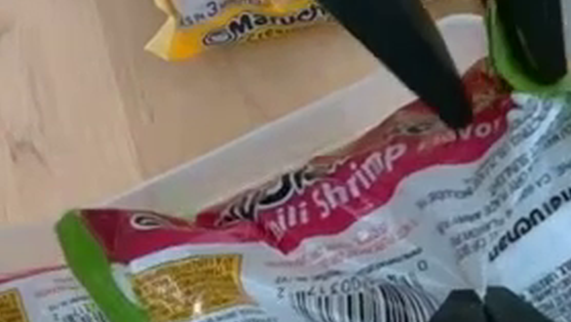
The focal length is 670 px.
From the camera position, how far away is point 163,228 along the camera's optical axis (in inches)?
5.60

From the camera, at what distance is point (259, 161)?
282mm

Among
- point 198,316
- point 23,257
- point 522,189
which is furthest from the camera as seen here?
point 23,257

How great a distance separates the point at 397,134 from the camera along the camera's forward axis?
117mm

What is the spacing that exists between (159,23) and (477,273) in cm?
21.9

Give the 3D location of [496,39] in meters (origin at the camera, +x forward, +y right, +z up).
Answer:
(0.099, 0.032, 0.019)

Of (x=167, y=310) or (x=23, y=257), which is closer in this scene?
(x=167, y=310)

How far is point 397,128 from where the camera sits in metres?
0.118

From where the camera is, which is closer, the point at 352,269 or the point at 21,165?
the point at 352,269

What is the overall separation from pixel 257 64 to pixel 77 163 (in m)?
0.082

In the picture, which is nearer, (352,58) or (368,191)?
(368,191)

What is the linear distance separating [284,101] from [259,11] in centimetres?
3.9

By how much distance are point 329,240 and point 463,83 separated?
0.121 feet

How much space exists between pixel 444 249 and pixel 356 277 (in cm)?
1.8

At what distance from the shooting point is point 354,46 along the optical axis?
0.943 feet

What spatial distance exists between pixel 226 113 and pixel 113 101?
4.5 centimetres

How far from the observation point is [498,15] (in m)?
0.099

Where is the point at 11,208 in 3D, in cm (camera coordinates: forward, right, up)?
(28.4, -10.5, -1.9)

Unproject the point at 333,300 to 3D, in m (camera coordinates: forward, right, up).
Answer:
(0.118, 0.009, -0.025)

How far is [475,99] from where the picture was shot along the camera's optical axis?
10.5cm

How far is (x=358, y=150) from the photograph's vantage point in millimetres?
123

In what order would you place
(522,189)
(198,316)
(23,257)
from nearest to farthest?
1. (522,189)
2. (198,316)
3. (23,257)

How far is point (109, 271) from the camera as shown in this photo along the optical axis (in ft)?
0.481
